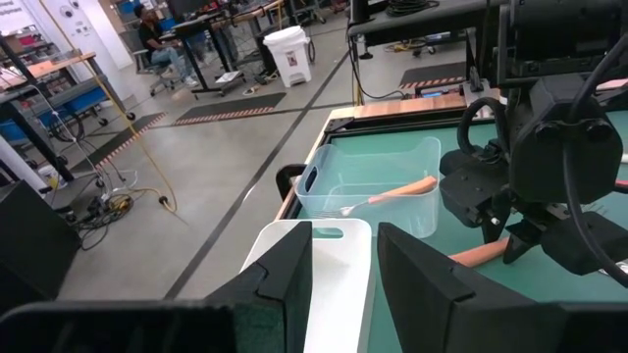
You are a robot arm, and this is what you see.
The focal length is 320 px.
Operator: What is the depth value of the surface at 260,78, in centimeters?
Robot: 412.8cm.
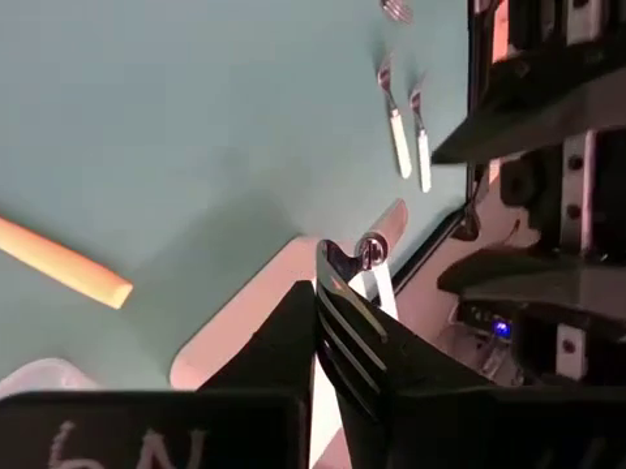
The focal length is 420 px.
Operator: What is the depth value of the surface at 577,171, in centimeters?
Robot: 17.3cm.
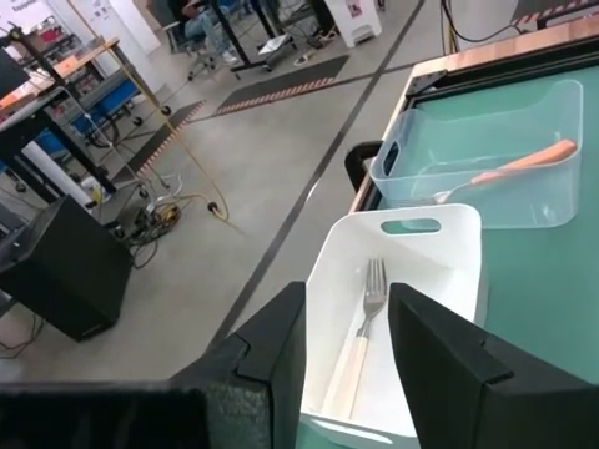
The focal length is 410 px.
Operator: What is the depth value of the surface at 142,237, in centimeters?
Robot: 269.9cm.
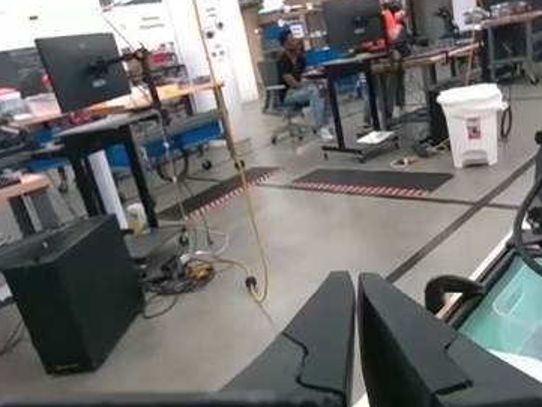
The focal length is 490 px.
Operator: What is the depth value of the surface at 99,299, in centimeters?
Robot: 235.8cm.
